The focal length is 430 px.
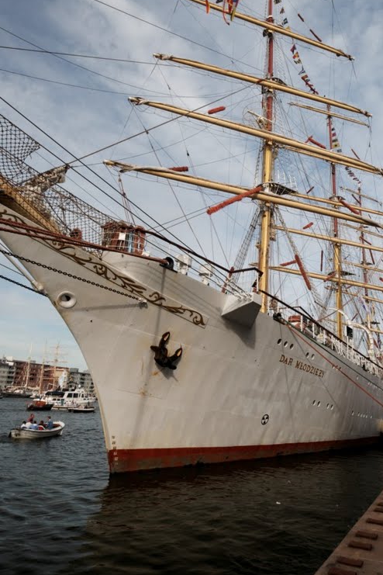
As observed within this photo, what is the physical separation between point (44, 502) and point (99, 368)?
313 cm

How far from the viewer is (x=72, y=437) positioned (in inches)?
1070

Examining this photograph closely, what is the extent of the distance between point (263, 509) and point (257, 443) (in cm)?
505

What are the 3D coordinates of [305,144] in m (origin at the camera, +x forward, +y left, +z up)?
(20.38, -5.55, 6.92)

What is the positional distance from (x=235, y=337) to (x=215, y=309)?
1.13 m

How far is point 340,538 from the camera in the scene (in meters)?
7.68

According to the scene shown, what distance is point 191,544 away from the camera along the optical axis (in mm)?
7182

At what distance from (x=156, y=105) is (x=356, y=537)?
659 inches

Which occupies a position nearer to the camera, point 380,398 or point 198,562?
point 198,562

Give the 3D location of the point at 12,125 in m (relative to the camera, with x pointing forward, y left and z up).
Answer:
(8.03, 3.30, 2.99)

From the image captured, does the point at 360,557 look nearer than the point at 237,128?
Yes

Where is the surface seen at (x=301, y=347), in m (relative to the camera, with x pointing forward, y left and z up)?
(15.49, -4.00, -2.15)

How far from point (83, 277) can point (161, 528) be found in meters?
5.85

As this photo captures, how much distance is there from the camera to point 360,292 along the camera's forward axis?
144 ft

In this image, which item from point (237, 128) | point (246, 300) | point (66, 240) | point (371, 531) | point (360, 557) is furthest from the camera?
point (237, 128)

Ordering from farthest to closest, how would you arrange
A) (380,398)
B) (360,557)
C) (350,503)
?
(380,398) → (350,503) → (360,557)

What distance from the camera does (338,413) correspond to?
19.0m

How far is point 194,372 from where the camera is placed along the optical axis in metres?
12.2

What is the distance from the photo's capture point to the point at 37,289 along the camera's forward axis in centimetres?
1077

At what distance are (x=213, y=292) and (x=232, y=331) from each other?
1.35m

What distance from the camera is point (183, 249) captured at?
1202 centimetres

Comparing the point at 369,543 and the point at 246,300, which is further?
the point at 246,300

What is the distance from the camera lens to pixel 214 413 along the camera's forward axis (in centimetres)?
1273
